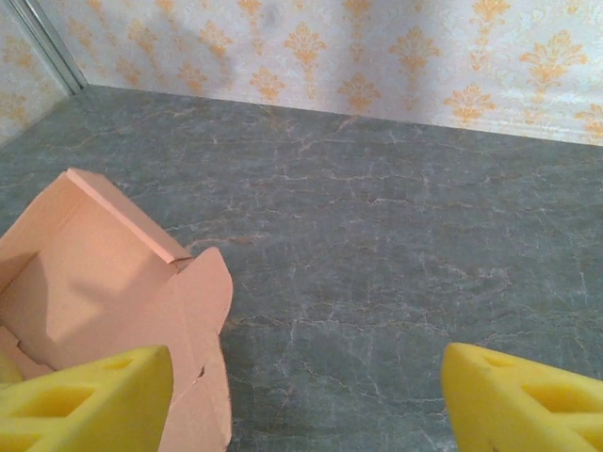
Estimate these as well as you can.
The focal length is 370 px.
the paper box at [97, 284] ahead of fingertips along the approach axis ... 0.164 meters
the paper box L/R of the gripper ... left
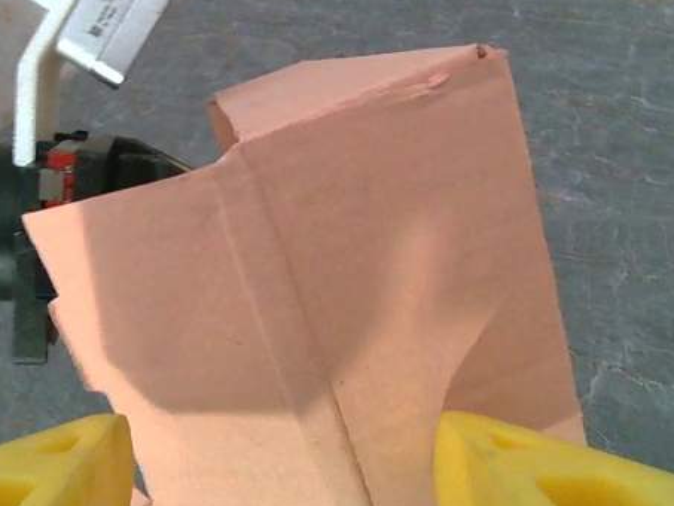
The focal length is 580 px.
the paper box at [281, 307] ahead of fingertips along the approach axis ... 0.007 meters
